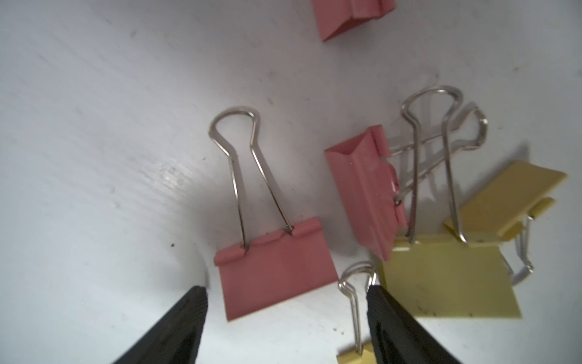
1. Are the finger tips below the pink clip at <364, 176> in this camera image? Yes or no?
yes
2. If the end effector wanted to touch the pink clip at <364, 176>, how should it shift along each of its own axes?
right: 3.0 cm, up: 5.2 cm, forward: 1.0 cm
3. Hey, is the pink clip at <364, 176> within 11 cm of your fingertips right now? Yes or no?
yes
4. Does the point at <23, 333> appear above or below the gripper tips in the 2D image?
below
